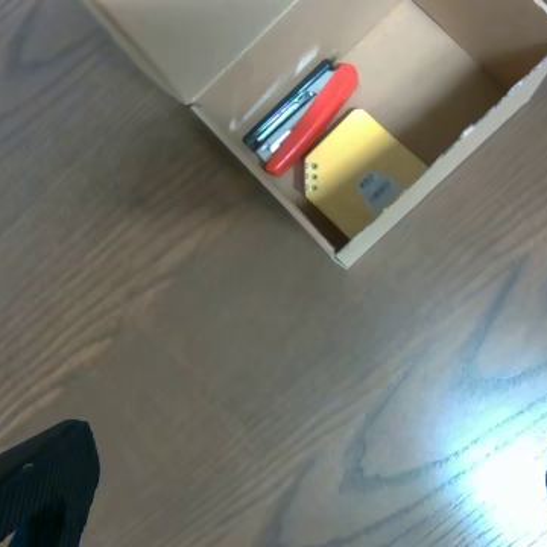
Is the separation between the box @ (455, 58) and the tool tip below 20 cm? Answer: no
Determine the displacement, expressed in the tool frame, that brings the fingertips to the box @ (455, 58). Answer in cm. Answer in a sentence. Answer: The fingertips will meet the box @ (455, 58) after a gripper-frame move of 10.8 cm right, 5.4 cm up and 35.4 cm forward.
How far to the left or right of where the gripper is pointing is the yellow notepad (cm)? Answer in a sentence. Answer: The TCP must translate sideways to align with the yellow notepad, by 3.5 cm right.
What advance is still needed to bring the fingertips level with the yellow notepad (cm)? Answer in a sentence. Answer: The along-axis distance from the fingertips to the yellow notepad works out to 30.5 cm.
